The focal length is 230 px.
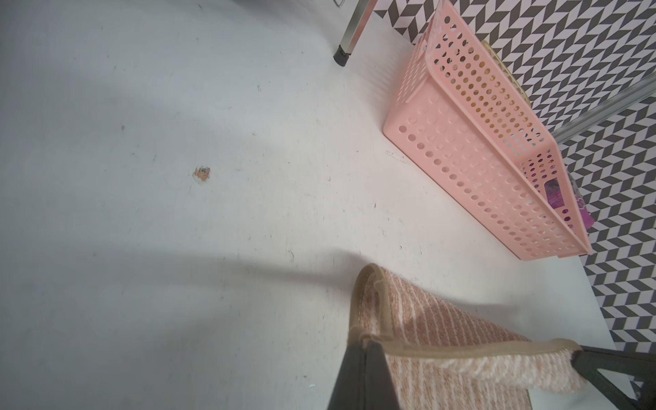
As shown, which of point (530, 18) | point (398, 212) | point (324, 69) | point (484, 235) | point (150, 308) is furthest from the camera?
point (530, 18)

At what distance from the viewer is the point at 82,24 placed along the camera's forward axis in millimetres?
160

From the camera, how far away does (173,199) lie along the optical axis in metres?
0.14

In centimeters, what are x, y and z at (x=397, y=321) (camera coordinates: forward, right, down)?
(16.1, 5.0, 7.8)

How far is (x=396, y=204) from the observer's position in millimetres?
251

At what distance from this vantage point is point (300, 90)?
9.56 inches

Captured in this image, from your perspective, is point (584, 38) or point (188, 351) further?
point (584, 38)

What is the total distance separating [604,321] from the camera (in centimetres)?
50.6

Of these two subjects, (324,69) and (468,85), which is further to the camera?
(468,85)

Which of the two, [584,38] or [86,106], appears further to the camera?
[584,38]

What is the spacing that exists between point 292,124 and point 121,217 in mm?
142

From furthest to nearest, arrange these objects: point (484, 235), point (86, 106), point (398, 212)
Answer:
point (484, 235), point (398, 212), point (86, 106)

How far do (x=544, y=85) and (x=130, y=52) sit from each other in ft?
2.64

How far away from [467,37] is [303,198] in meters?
0.39

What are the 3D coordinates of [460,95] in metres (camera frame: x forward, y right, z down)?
(0.428, 0.249, -0.193)

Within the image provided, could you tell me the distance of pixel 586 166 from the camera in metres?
0.62

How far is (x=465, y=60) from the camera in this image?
39.4 cm

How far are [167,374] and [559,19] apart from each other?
2.488 ft

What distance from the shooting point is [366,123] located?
28.0cm

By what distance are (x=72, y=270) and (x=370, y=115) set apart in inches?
11.08

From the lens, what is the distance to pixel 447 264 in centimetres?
25.6

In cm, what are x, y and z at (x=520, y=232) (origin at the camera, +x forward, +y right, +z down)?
(31.4, 27.3, 3.7)

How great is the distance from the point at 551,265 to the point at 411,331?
45.7 centimetres
